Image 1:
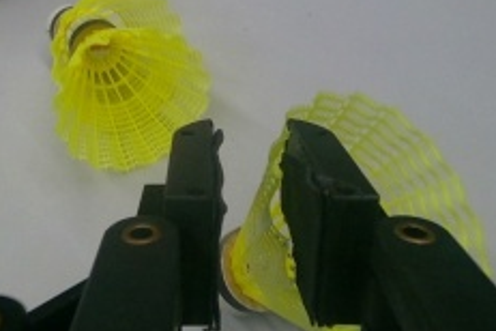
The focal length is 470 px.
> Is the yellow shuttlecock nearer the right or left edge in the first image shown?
left
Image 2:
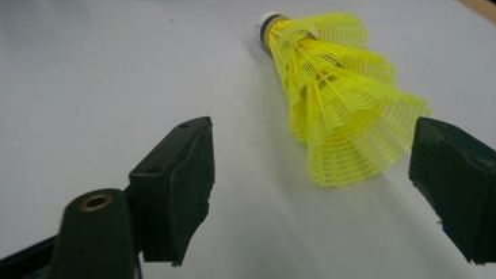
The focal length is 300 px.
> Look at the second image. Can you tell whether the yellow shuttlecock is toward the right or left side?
right
